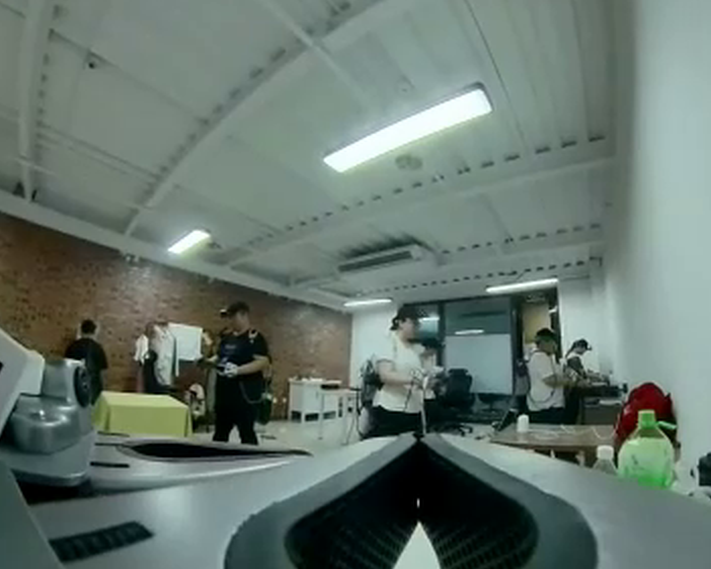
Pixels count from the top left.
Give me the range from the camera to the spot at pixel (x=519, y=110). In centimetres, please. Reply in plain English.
Estimated at 186 cm.
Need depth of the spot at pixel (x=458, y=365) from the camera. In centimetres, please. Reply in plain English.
About 508 cm.
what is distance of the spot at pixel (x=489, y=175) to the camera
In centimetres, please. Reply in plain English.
247 cm, roughly.
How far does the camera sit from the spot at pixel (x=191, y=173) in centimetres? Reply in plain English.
Roughly 300 cm.
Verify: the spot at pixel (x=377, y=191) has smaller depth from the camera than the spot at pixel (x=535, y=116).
nope
